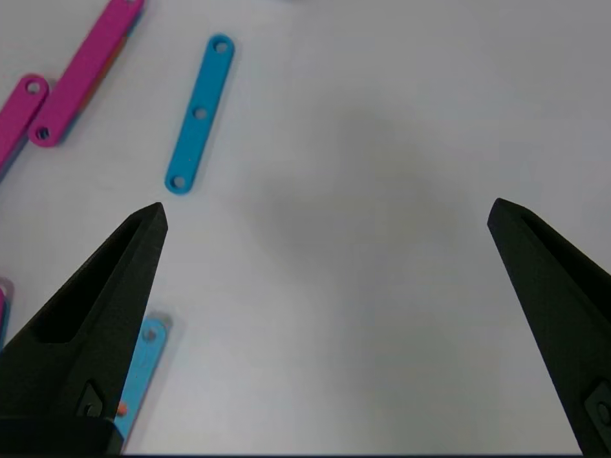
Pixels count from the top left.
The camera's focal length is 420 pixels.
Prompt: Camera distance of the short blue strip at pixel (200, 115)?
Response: 0.293 meters

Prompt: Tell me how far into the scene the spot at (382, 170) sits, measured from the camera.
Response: 0.304 meters

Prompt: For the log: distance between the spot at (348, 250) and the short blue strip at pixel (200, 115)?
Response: 0.140 meters

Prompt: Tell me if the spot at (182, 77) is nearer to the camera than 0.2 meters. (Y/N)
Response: N

